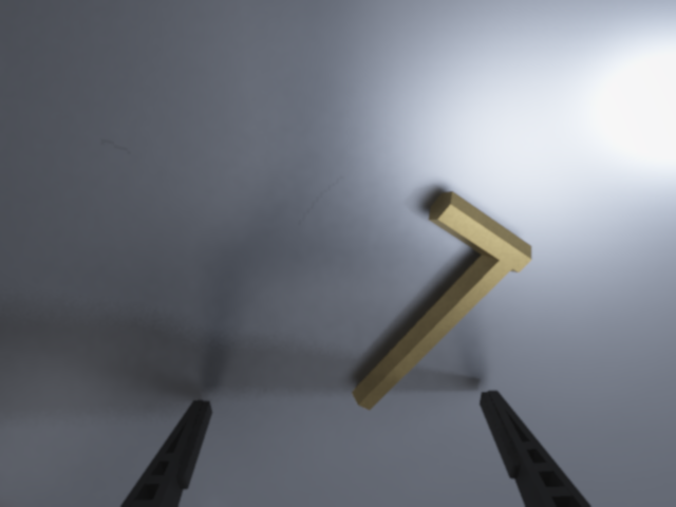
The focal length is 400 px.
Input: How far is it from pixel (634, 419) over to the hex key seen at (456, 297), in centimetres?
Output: 9.2 centimetres
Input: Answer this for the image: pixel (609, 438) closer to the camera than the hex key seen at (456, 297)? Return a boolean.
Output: false
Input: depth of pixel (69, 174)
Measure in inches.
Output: 3.7 inches
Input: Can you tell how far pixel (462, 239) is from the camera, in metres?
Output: 0.097 metres
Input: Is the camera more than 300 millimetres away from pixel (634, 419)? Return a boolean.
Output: false
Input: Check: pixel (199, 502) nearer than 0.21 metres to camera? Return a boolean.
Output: true
